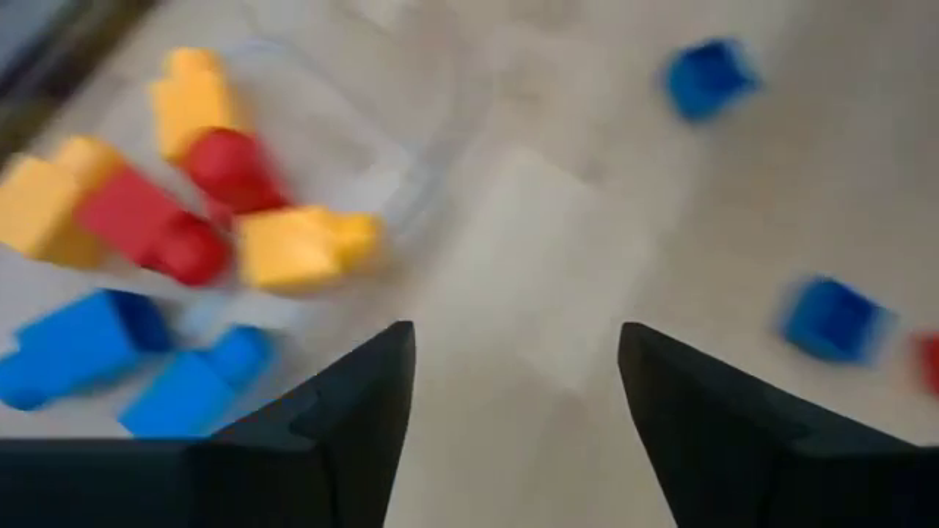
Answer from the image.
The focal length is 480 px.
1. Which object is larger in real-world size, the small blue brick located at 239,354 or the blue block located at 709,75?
the blue block
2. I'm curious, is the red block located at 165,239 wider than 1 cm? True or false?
true
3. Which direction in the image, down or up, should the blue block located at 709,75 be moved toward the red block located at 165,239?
down
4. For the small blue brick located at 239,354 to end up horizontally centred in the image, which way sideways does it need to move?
right
